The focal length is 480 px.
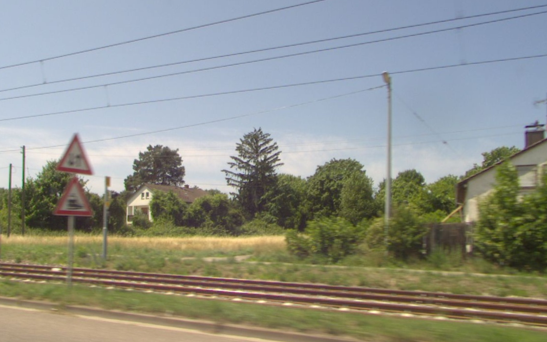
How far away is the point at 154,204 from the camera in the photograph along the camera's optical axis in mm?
74539

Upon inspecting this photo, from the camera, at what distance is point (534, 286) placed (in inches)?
536

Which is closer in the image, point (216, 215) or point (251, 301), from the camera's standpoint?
point (251, 301)

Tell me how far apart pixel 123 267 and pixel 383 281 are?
9292mm

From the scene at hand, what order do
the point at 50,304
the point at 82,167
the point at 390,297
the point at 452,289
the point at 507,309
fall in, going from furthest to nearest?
the point at 452,289 > the point at 390,297 > the point at 507,309 > the point at 82,167 > the point at 50,304

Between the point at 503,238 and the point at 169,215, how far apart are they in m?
60.0

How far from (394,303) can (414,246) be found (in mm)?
10741

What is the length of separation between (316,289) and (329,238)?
832 centimetres

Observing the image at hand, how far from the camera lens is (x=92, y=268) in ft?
58.0

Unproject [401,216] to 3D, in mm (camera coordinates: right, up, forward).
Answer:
(5491, -1965, 21773)

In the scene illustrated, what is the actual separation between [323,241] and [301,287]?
804cm

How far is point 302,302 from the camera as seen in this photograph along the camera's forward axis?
1103 cm

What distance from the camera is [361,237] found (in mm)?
23037

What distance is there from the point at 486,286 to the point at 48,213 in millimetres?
62335

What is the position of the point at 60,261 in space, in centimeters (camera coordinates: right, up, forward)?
(-885, -359, 1878)

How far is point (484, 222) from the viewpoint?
67.3ft

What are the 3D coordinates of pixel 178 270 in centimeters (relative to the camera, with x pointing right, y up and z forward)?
(-340, -340, 1659)

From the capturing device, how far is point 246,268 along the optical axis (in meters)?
16.3

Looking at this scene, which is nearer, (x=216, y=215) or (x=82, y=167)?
(x=82, y=167)

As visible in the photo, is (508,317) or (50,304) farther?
(508,317)

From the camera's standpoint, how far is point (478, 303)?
12577mm

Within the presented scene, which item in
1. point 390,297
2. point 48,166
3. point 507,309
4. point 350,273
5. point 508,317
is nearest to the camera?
point 508,317

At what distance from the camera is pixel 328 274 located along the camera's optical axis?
15287mm
